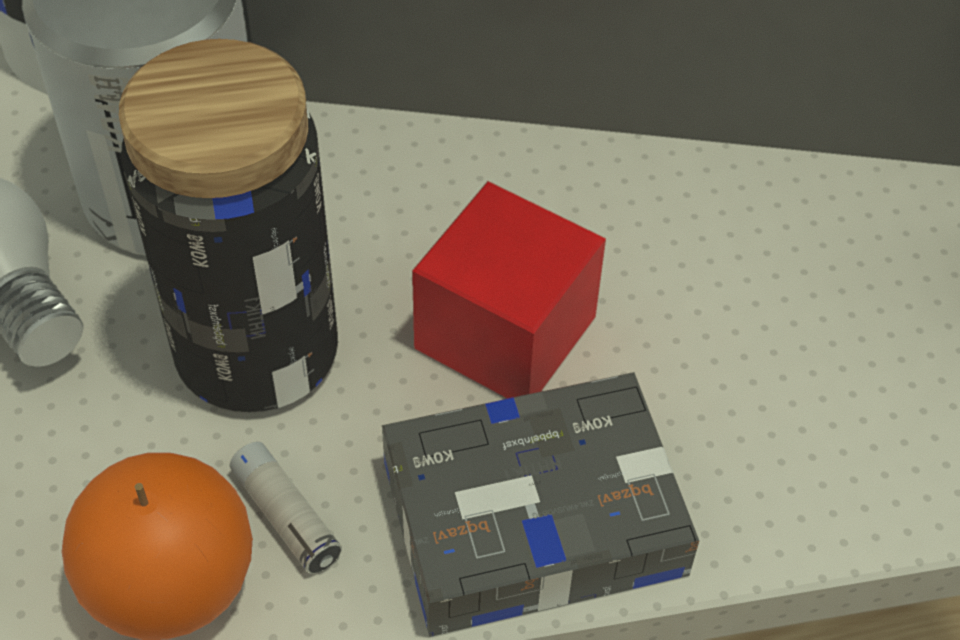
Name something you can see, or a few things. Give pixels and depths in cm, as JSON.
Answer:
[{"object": "box", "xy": [536, 503], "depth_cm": 49.6}, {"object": "jar", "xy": [232, 220], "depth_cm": 45.5}]

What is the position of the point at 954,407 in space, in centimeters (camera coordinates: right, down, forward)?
(17.4, 3.2, 55.3)

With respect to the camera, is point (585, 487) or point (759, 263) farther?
point (759, 263)

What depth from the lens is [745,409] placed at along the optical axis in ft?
1.81

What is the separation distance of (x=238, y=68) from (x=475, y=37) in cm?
15.7

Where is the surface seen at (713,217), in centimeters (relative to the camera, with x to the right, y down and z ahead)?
(9.4, -4.1, 60.5)

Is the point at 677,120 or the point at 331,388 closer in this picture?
the point at 331,388

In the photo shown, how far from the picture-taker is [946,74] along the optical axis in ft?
1.92

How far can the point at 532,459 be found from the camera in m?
0.51

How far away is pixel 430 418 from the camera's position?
51.5cm

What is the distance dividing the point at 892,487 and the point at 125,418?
0.28 meters

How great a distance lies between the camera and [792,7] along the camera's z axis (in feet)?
1.86

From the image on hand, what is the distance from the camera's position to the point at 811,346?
1.865 ft

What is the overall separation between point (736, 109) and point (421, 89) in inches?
5.10

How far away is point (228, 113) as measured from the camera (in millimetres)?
452

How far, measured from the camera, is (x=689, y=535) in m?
0.49

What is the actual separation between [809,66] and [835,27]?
0.02 metres

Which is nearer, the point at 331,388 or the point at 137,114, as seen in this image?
the point at 137,114
